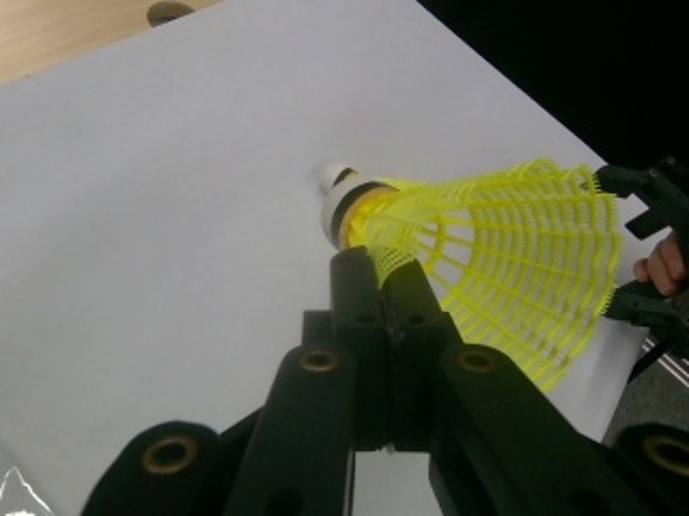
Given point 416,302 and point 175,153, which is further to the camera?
point 175,153

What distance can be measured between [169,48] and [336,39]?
6.54 inches

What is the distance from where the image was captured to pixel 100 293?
28.7 centimetres

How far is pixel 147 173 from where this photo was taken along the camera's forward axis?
13.14 inches

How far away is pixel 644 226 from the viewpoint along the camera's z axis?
0.363 meters

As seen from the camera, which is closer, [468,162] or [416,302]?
[416,302]

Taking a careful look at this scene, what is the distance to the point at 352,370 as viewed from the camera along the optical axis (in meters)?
0.070

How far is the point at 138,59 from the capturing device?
375 millimetres

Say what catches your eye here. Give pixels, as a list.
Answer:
- shuttlecock (470, 244)

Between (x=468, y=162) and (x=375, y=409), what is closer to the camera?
(x=375, y=409)

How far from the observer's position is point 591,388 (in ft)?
1.251

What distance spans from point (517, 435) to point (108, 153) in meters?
0.347

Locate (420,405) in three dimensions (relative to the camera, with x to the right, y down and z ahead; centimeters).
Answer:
(1.3, 2.5, 8.0)

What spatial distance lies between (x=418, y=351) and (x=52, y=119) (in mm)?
351

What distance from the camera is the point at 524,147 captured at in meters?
0.489

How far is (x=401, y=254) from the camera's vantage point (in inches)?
4.65

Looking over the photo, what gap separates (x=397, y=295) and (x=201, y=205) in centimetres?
27.4

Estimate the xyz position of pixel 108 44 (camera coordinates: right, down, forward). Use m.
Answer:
(-0.207, -0.188, 0.399)
